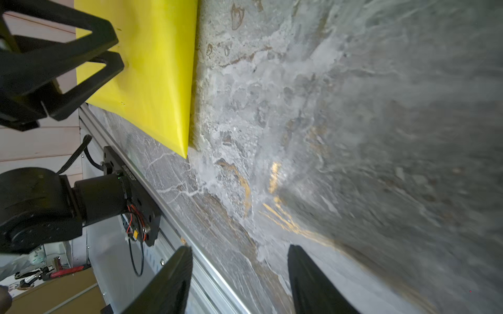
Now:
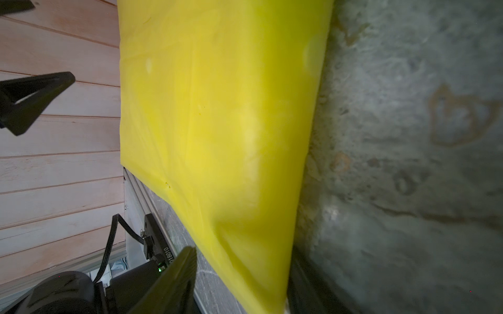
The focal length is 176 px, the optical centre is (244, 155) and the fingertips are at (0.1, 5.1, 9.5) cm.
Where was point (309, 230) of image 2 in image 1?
[200, 93]
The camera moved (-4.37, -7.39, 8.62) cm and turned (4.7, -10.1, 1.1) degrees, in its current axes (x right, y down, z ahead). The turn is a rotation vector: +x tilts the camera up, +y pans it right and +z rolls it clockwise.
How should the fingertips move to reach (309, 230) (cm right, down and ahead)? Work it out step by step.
Same point in image 1: (200, 93)
Lens distortion: small, but non-square pixels can throw off triangulation
Depth by eye ≈ 8.6 cm
Right of the camera ≈ 3.2 cm
Down from the camera ≈ 3.4 cm
From the fingertips = (right, down, depth) − fingertips = (3.2, 3.4, 8.6) − (0.1, 5.1, 9.5) = (3.1, -1.7, -0.9) cm
Between the fingers? no
